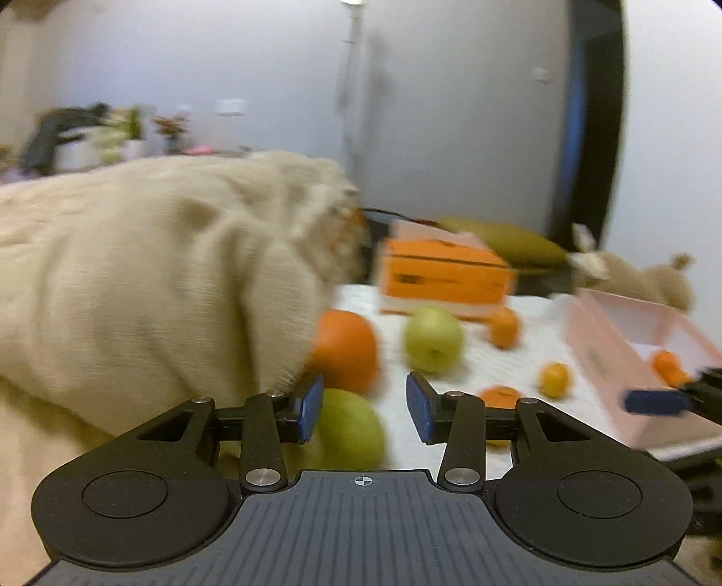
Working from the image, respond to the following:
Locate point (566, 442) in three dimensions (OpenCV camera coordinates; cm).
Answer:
(4.8, 3.4, 6.3)

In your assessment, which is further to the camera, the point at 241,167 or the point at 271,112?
the point at 271,112

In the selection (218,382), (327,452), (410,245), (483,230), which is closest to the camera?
(218,382)

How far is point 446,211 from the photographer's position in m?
1.837

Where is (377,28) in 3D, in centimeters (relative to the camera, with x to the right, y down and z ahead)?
(7.8, -144.3, 138.3)

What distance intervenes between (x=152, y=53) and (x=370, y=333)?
2.324m

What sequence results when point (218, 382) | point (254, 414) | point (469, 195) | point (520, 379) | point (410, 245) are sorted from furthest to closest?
point (469, 195) > point (410, 245) > point (520, 379) > point (218, 382) > point (254, 414)

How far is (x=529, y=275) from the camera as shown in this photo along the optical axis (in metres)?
1.499

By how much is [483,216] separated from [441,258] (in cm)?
165.2

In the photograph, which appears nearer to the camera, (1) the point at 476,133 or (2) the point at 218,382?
(2) the point at 218,382

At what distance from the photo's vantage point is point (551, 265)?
1505mm

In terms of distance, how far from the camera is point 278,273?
0.480 feet

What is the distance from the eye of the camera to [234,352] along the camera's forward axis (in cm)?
13.0

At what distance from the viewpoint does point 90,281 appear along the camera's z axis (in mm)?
108

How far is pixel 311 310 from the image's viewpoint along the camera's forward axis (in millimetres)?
159

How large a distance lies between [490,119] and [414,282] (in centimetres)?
169.9

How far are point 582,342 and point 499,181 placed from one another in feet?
5.549

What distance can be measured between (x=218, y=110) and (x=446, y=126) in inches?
50.45

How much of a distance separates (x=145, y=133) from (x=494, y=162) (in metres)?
1.997

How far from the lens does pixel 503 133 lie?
5.343ft

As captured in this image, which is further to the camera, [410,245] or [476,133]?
[476,133]

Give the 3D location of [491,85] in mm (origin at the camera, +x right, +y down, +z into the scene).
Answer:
(716, -1180, 1506)

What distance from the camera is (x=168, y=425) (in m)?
0.076
